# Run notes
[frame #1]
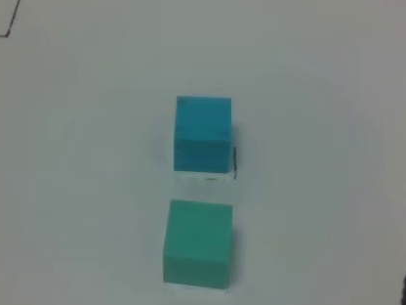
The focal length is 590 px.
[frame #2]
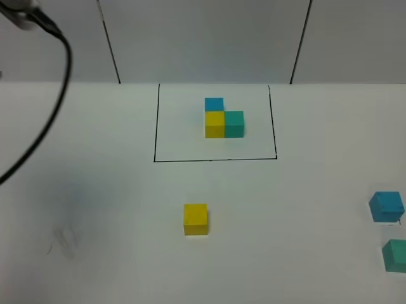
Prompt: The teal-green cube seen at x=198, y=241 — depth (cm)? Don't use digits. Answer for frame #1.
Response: Thirty-seven centimetres.

